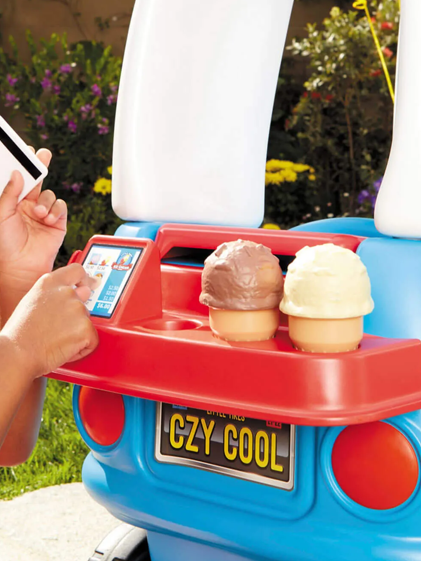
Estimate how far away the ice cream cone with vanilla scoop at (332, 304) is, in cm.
105.9
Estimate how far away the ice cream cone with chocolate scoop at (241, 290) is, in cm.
113.3
